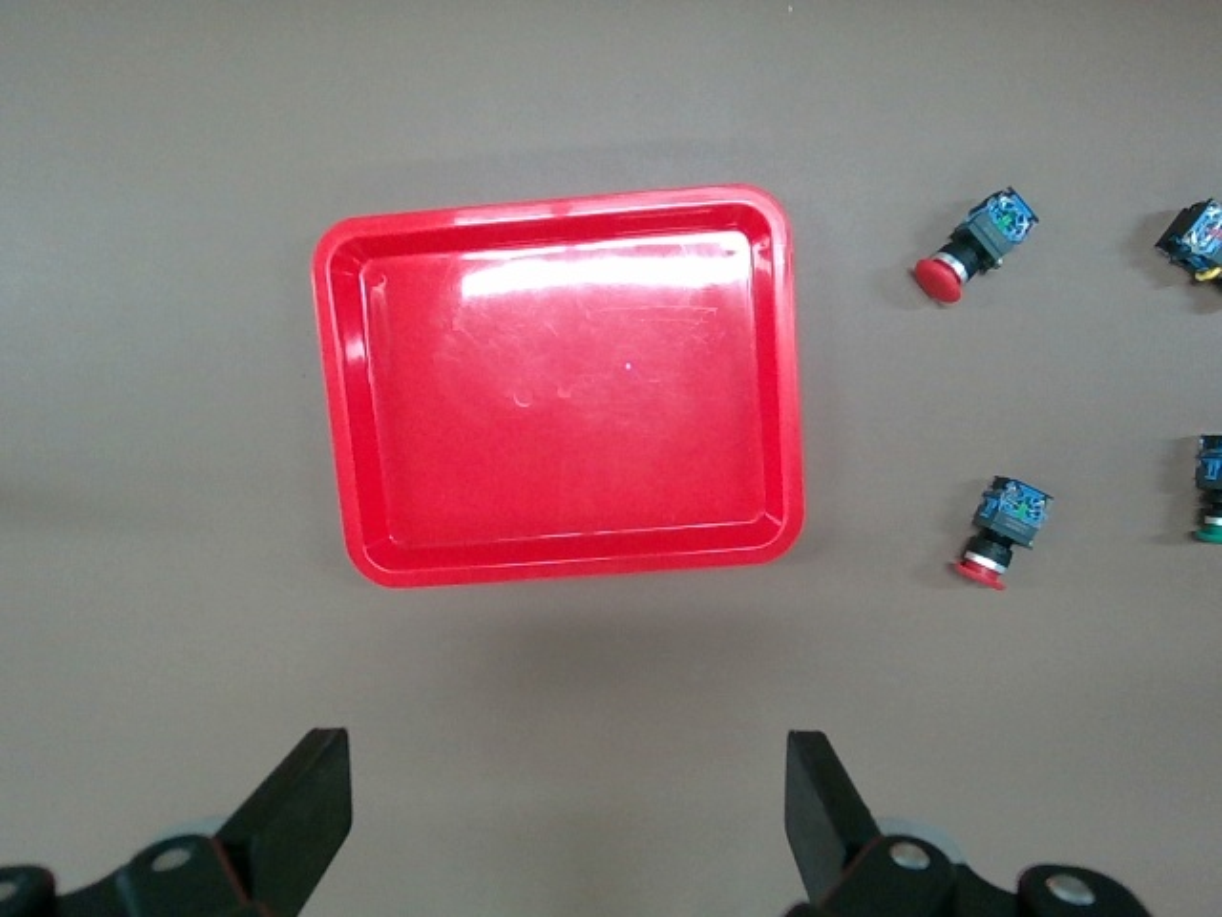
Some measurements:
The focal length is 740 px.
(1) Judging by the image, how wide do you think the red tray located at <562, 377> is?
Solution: 32.9 cm
